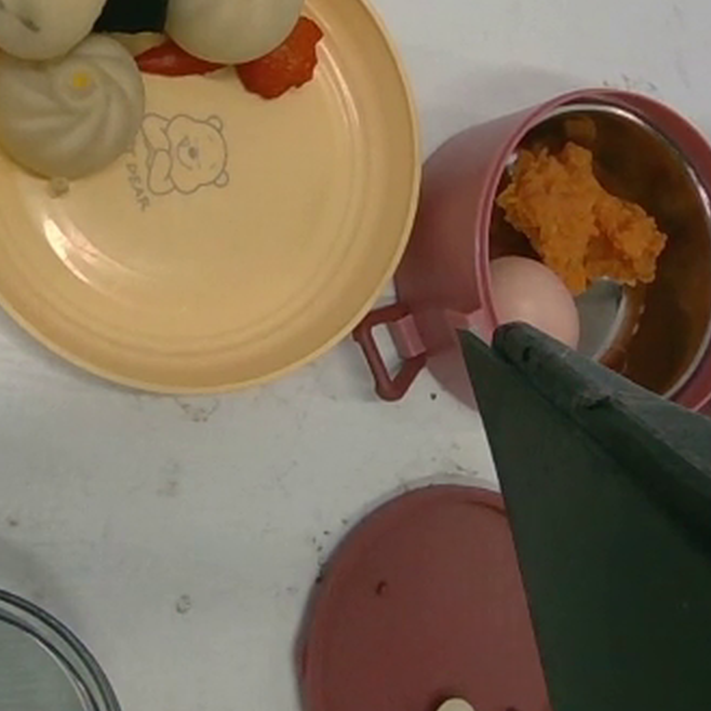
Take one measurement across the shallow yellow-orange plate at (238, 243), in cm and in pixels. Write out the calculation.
Physical size ~ 20.0 cm
Edge pixels: (0, 304), (368, 0)
Apparent size = sqrt((368 - 0)**2 + (304 - 0)**2) = 477 px
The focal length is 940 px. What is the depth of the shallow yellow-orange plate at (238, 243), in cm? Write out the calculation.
Depth = focal length * physical size / apparent size = 940 * 20.0 / 477 = 39.4 cm
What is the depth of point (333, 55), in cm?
41.1
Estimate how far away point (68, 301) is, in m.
0.36
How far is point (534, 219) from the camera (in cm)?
40.8
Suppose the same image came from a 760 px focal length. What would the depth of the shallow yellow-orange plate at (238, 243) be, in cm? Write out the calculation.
Depth = focal length * physical size / apparent size = 760 * 20.0 / 477 = 31.9 cm
